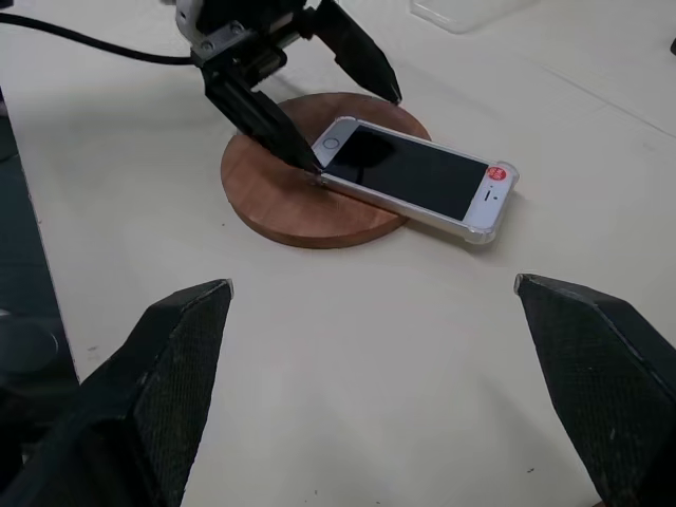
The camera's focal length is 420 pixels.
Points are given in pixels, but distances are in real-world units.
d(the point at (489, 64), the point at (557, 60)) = 2in
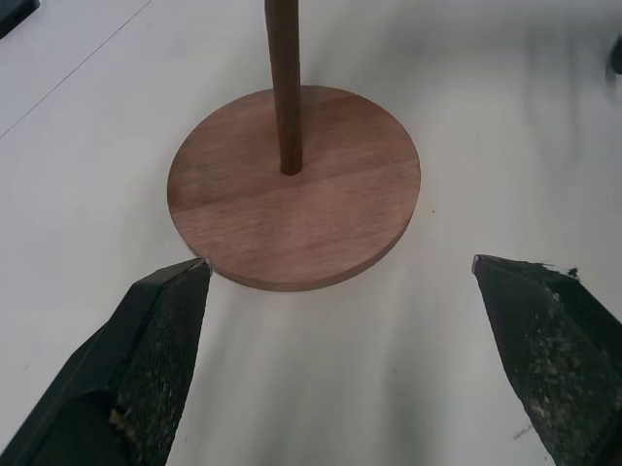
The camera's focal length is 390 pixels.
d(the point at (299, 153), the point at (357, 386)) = 5in
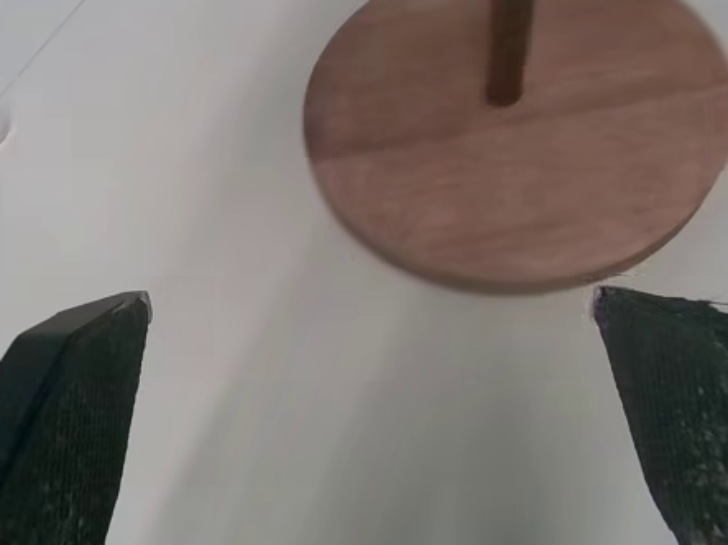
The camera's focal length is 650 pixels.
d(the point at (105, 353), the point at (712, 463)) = 3in
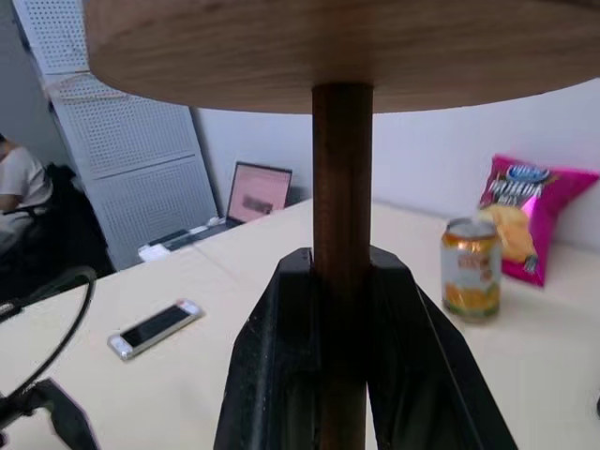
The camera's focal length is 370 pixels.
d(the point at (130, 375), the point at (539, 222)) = 23in
